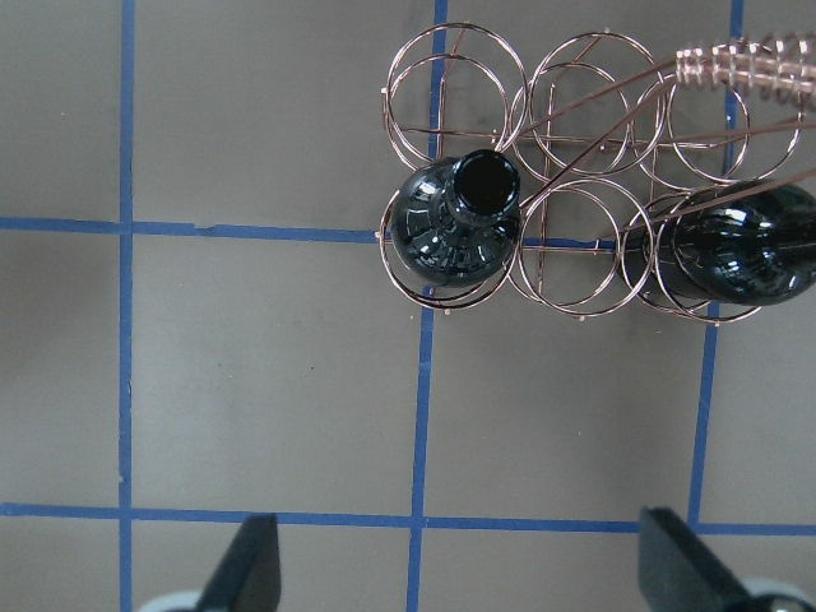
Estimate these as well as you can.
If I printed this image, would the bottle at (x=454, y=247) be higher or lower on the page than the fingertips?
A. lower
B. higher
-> B.
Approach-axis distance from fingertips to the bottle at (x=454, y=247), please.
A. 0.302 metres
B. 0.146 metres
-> B.
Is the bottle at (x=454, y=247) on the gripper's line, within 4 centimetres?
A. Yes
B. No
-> B.
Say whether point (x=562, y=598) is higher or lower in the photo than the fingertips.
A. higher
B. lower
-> B.
